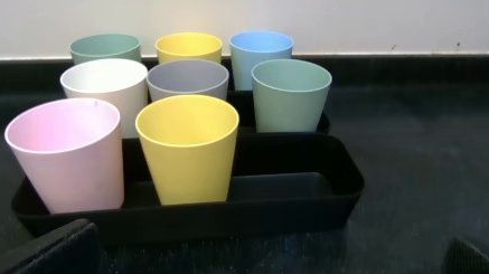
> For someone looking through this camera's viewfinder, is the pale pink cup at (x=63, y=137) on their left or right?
Left.
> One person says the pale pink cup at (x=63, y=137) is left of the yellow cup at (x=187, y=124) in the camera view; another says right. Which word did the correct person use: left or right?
Left.
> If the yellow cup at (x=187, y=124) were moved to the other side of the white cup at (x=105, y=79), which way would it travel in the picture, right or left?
Left.
